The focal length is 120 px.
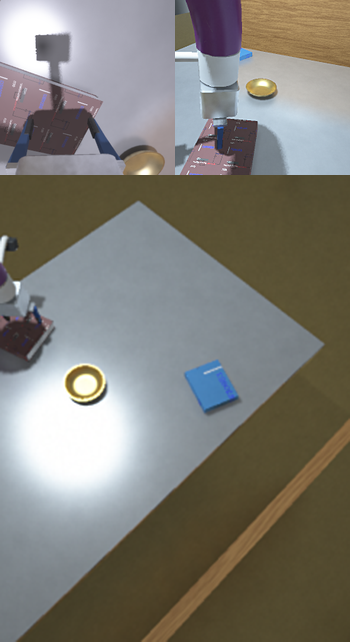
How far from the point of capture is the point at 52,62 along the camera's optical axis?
0.177 meters

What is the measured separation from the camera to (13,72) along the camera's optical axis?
0.139 m

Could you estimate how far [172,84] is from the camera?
0.852 ft

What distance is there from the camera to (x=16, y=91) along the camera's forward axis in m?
0.146

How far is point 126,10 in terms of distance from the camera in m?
0.194

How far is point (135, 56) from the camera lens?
219 millimetres

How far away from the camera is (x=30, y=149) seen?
0.177 m

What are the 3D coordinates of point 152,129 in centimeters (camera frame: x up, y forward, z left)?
(-8.5, 28.2, -12.0)

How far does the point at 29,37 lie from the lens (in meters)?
0.158

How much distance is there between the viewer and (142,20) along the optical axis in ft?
0.676
